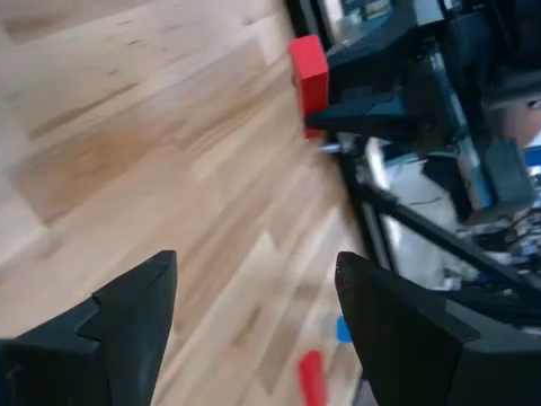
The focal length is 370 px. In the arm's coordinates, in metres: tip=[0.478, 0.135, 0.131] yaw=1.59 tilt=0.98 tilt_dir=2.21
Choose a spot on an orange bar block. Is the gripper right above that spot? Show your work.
Orange bar block: pixel (311, 68)
Spot straight below the gripper: (50, 268)
Error right in the image ≈ 0.091 m
Error up in the image ≈ 0.114 m
Image right, in the arm's axes = (cos(yaw), sin(yaw)) = (cos(1.59), sin(1.59)) = (-0.019, 1.000)
Image up, in the arm's axes = (-sin(yaw), cos(yaw)) = (-1.000, -0.019)
Move = error right · image right + error up · image up = 0.091 · (-0.019, 1.000) + 0.114 · (-1.000, -0.019) = (-0.116, 0.089) m
New position = tip + move = (0.478, 0.135) + (-0.116, 0.089) = (0.362, 0.224) m
Length of the move = √((-0.116)² + 0.089²) = 0.146 m
Lined up (within 0.02 m)? 0.146 ≥ 0.02, so no
